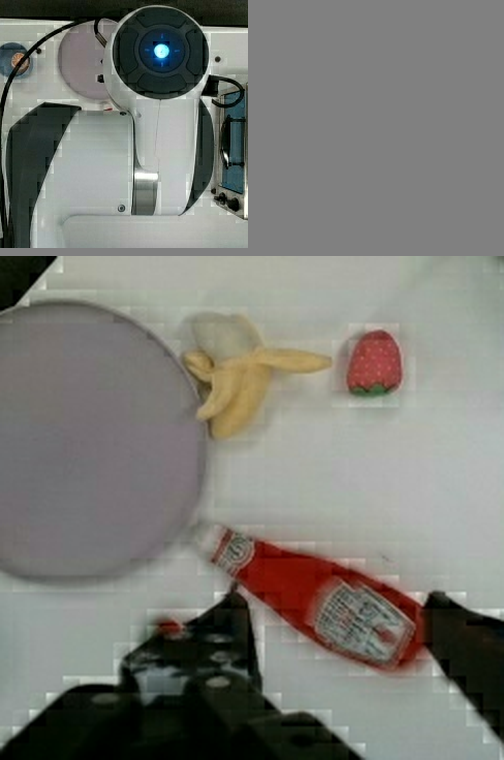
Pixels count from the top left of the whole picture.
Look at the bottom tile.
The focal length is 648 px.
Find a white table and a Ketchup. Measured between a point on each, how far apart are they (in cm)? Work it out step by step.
White table: pixel (496, 498), depth: about 60.0 cm
Ketchup: pixel (318, 607), depth: about 56.0 cm
Offset in the image plane: about 19.5 cm
Depth offset = 60.0 - 56.0 = 4.0 cm
Distance = sqrt(offset in the image plane^2 + depth offset^2) = sqrt(19.5^2 + 4.0^2) = 19.9 cm
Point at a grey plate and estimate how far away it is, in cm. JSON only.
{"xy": [64, 437], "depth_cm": 56.7}
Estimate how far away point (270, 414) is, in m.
0.586
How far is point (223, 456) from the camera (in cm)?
58.4
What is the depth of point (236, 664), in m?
0.119
